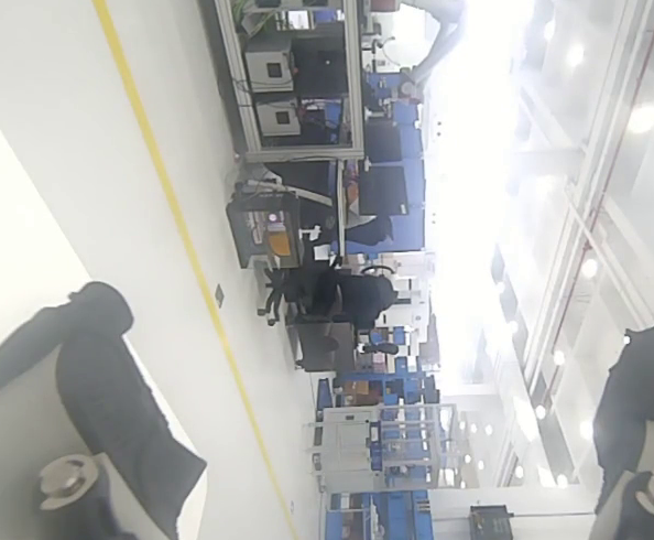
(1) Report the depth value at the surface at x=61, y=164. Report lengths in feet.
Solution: 6 ft
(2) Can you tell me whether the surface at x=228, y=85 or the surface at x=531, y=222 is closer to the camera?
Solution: the surface at x=228, y=85
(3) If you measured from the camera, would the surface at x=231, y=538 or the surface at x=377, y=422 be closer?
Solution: the surface at x=231, y=538
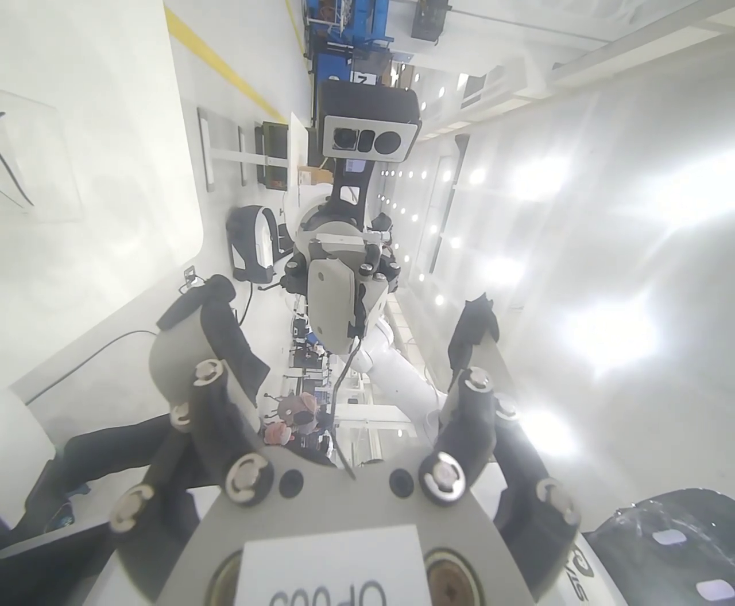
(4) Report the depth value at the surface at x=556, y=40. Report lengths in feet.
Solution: 13 ft
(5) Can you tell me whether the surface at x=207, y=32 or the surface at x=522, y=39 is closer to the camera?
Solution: the surface at x=207, y=32
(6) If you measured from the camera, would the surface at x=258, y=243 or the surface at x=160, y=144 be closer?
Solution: the surface at x=160, y=144
